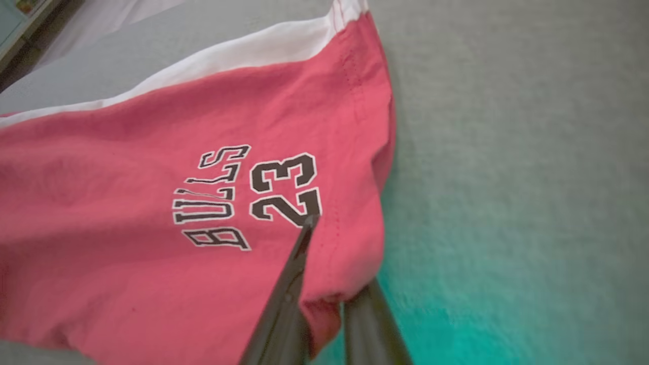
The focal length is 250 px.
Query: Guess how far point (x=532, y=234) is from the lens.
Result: about 3.5in
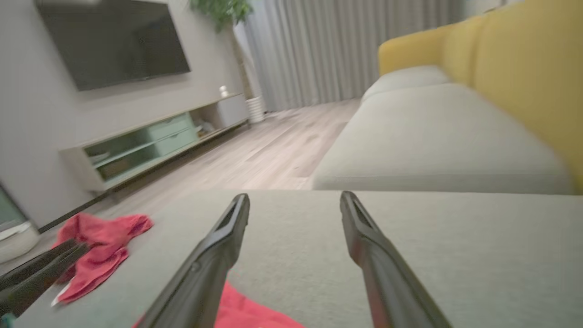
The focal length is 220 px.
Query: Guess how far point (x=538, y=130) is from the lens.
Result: about 22.3in
